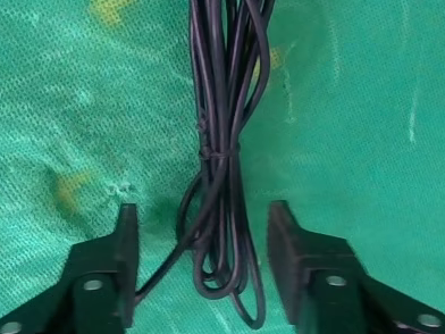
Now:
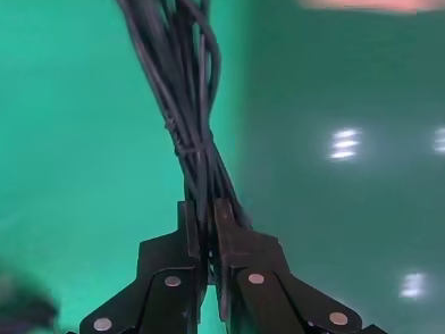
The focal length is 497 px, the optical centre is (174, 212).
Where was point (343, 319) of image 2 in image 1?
on the gripper
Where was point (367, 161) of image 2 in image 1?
out of view
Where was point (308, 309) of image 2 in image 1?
on the gripper
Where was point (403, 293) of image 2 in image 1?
out of view
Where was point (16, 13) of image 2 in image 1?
out of view
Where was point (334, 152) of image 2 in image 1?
out of view
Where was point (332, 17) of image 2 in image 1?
out of view
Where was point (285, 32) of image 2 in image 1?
out of view
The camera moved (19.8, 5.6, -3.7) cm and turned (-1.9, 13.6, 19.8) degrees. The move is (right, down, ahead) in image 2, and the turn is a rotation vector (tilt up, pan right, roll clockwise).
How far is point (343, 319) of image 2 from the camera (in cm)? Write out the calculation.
Same point in image 1: it moves with the camera, so can't triangulate
Estimated depth ≈ 10.0 cm
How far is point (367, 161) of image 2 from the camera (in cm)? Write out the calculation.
Same point in image 1: out of view, so can't triangulate
Estimated depth ≈ 50.1 cm
